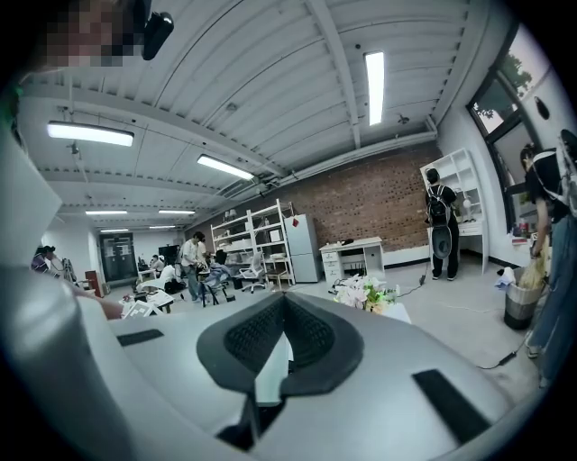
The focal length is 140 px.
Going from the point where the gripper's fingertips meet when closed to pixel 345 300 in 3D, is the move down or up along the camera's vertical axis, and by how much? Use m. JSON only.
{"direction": "down", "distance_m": 0.196}

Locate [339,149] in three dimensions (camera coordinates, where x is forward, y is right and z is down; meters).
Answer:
(2.892, 1.281, -1.853)

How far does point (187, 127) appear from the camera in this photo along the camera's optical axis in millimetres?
1348

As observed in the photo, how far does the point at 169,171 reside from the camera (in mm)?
2284

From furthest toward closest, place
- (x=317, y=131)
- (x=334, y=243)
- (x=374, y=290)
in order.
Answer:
1. (x=334, y=243)
2. (x=317, y=131)
3. (x=374, y=290)

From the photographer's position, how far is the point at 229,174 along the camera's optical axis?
3184 millimetres

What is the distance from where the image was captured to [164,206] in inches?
153.30

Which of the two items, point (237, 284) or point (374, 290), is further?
point (237, 284)

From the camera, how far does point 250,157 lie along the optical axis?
7.944ft

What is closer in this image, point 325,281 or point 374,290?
point 374,290

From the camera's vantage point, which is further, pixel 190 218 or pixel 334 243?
pixel 190 218

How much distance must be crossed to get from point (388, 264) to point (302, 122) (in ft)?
10.946

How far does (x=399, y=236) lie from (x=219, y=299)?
13.812 feet

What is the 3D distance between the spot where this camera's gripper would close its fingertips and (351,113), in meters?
2.530

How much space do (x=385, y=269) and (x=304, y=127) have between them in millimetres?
3351

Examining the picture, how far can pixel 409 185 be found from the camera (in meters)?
2.275

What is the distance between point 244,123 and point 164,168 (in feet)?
6.438

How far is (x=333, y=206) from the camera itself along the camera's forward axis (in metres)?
3.117

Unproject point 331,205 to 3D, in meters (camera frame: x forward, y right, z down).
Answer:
(3.140, 1.083, -0.512)

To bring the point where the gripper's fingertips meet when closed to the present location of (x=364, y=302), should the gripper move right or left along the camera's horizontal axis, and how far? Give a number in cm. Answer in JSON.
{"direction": "right", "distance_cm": 27.1}

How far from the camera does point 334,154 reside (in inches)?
121.16

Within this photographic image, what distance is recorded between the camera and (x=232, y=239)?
4.601 meters

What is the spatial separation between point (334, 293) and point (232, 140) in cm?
315.1

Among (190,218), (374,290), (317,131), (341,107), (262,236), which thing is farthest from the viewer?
(190,218)

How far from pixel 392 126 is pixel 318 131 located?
64.86 inches

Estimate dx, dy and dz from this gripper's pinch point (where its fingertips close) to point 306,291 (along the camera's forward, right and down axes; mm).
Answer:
(2421, 404, 1214)

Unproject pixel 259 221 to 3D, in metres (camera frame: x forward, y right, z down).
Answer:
(4.104, -0.814, -0.186)
